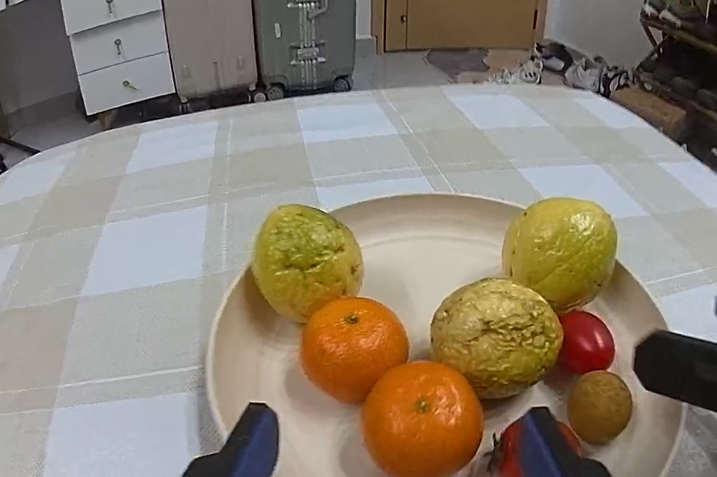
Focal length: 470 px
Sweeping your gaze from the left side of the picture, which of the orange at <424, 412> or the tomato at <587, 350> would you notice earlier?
the orange
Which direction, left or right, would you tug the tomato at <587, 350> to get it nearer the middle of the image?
left
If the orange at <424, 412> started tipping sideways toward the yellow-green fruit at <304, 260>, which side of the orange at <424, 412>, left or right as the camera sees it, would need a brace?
left
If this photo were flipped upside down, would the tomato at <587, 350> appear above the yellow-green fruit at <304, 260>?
yes
